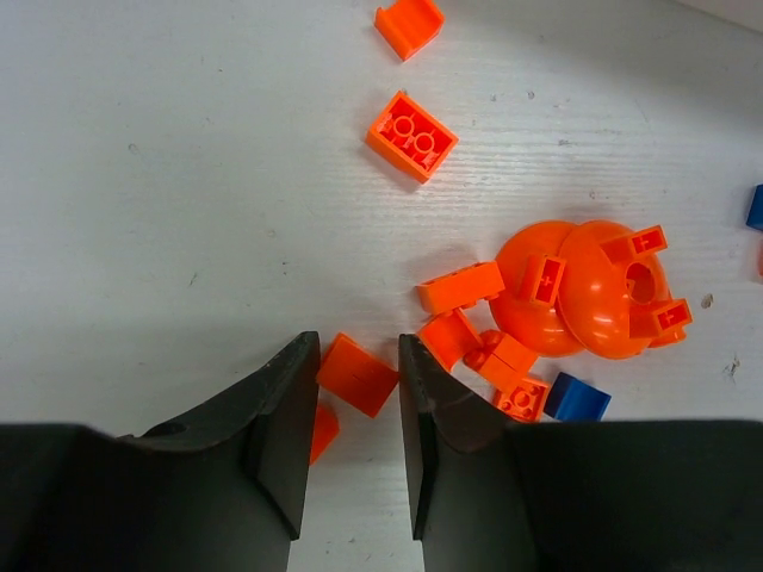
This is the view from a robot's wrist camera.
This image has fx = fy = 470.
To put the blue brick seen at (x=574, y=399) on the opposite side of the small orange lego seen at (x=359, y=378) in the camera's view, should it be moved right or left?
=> left
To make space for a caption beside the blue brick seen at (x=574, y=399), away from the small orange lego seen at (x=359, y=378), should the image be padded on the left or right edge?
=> right
